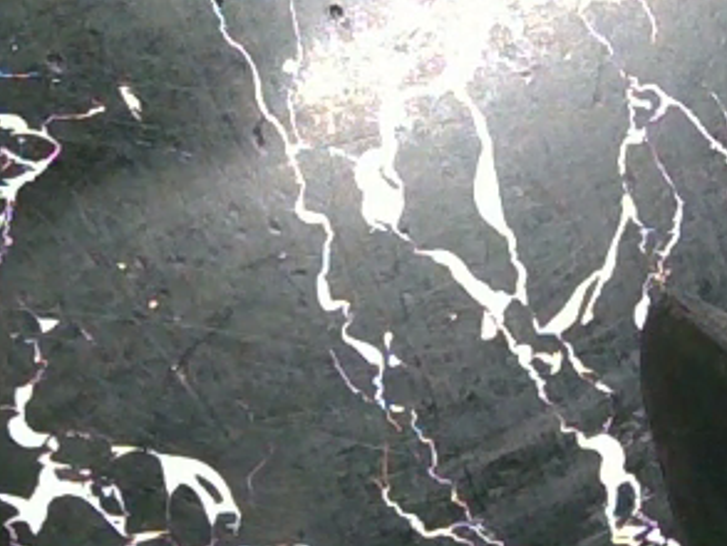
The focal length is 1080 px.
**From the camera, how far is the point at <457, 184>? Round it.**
27 centimeters

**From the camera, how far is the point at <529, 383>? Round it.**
29 centimeters

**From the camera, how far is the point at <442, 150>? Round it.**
26 centimeters

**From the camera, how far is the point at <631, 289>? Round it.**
29 centimeters

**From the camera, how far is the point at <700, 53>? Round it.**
27 centimeters

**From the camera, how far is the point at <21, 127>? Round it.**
23 centimeters

